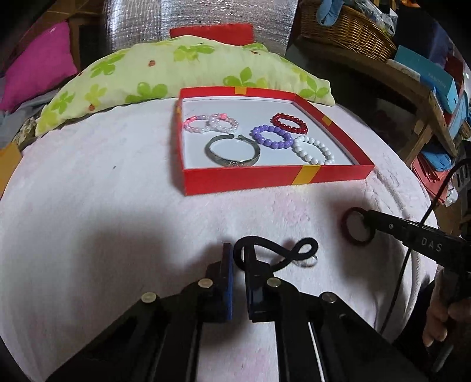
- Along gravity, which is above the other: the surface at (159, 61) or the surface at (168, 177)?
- The surface at (159, 61)
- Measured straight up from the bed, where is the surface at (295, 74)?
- About 6.3 centimetres
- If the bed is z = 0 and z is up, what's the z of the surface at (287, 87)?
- About 2.4 centimetres
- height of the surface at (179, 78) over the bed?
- About 4.0 centimetres
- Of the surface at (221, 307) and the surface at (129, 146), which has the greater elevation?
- The surface at (221, 307)
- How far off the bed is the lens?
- About 13.3 centimetres
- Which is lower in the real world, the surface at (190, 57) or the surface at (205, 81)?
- The surface at (205, 81)
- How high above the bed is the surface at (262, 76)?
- About 4.4 centimetres
